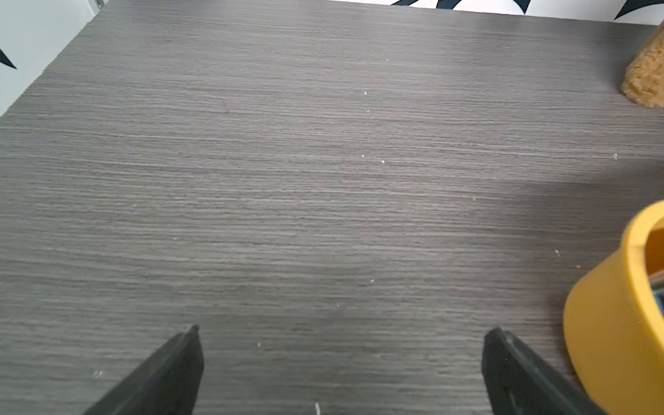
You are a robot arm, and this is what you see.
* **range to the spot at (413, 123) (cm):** 24.5
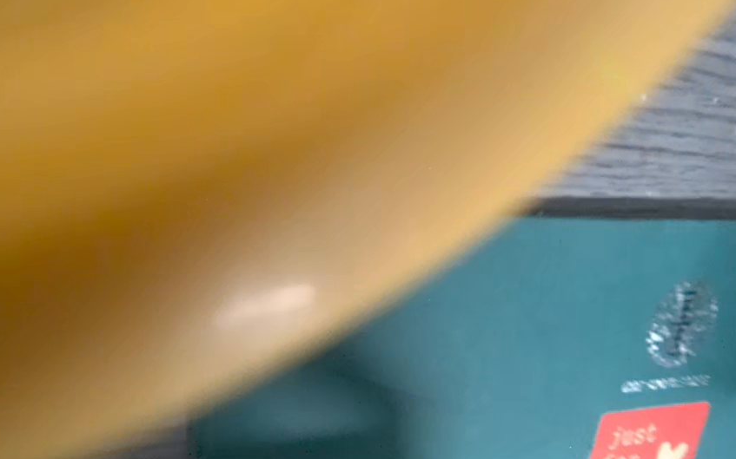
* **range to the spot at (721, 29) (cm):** 12.1
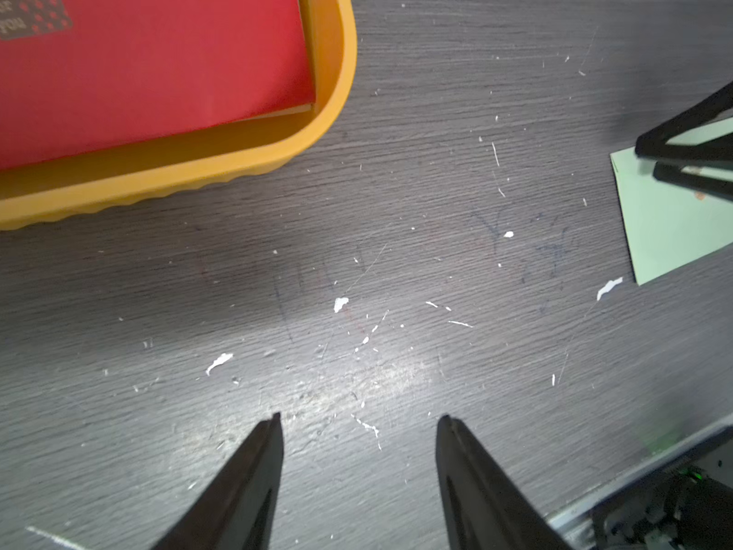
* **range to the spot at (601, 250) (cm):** 26.6
